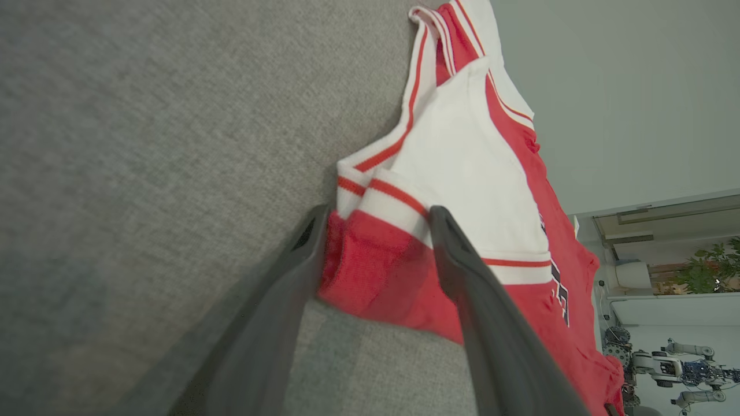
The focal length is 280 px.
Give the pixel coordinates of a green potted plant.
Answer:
[702, 277]

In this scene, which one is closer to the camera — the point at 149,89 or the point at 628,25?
the point at 149,89

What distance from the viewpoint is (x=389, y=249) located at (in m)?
0.091

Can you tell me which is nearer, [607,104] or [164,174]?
[164,174]

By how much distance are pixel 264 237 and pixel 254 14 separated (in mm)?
73

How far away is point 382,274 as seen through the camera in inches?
3.53

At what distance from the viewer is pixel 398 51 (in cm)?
14.8

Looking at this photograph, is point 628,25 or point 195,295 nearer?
point 195,295

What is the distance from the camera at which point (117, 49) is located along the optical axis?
64 millimetres

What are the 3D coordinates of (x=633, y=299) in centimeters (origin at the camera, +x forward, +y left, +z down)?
(250.6, -244.5, 92.5)

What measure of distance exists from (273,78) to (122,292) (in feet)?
0.238

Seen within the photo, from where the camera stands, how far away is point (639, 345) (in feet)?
8.100

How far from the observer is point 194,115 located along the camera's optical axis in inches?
2.93

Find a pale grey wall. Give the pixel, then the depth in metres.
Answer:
[607,87], 0.532 metres

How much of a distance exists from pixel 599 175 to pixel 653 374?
7.873ft

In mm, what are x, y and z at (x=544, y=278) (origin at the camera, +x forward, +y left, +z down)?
(175, -110, 50)

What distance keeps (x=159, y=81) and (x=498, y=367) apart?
0.344 feet

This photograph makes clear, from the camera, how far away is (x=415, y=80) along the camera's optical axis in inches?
5.81

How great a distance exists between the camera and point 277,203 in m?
0.087
